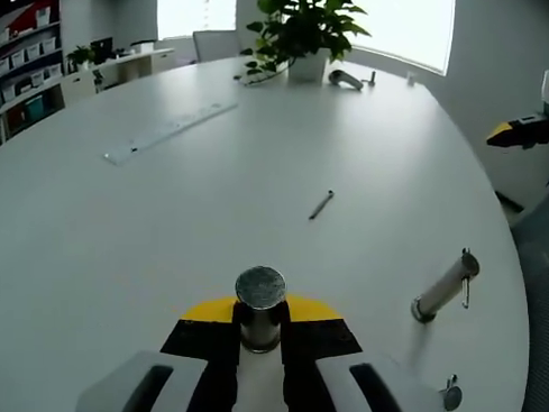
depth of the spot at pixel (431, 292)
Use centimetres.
Somewhere near 14.6 cm.
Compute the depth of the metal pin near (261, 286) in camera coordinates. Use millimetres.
I'd say 96 mm.
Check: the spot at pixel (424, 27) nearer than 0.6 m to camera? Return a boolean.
False
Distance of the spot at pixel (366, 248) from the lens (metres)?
About 0.212 m from the camera.
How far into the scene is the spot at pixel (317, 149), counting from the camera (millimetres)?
The depth is 349 mm.
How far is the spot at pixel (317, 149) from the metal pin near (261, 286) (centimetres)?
Straight line: 28.8 cm.
